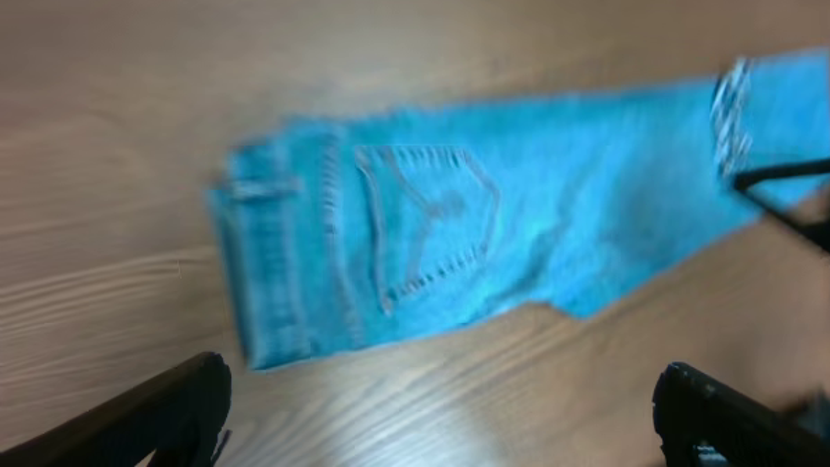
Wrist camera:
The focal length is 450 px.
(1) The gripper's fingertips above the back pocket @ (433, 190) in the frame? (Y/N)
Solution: N.
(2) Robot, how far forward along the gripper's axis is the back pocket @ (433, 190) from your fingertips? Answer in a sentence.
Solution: The approach depth from the fingertips to the back pocket @ (433, 190) is about 13.3 in.
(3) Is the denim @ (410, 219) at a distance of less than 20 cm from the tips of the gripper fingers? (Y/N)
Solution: N.
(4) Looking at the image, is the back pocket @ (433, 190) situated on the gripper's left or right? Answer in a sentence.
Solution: Measured against the claw, the back pocket @ (433, 190) lies left.
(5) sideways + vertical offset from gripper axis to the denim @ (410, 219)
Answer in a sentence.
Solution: In the end effector's frame, pointing the fingers straight at the denim @ (410, 219) calls for a shift of 1.3 in to the left and 4.7 in down.
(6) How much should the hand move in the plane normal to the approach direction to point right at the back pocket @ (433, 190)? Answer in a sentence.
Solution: To center the back pocket @ (433, 190) on the tool axis, the gripper moves 0.5 in to the left and 3.8 in down.
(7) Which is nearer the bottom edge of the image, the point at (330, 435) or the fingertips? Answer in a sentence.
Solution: The point at (330, 435) is nearer the bottom of the image than the fingertips.
